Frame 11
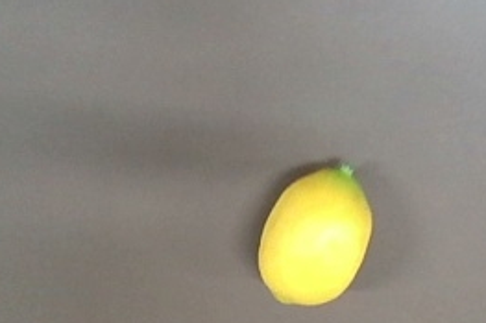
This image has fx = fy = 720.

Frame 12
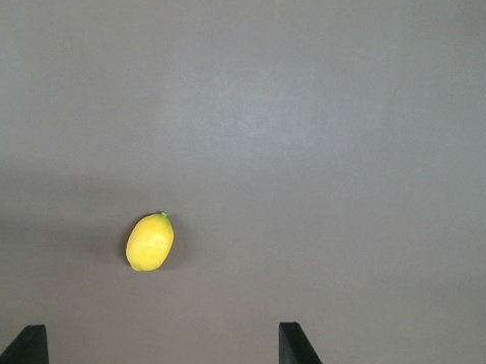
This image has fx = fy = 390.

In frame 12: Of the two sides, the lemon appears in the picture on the left.
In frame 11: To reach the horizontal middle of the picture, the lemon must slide left.
